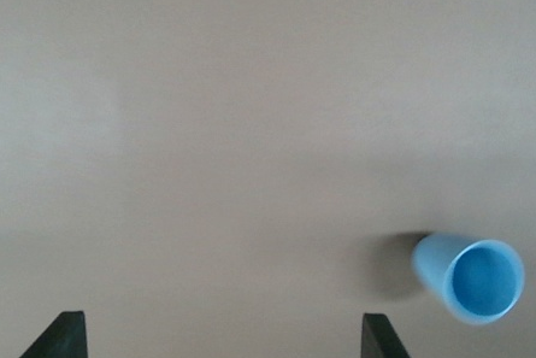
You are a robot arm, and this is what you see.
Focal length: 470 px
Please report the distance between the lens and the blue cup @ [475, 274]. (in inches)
approximately 19.9 in
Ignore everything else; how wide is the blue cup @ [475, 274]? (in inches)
approximately 4.0 in
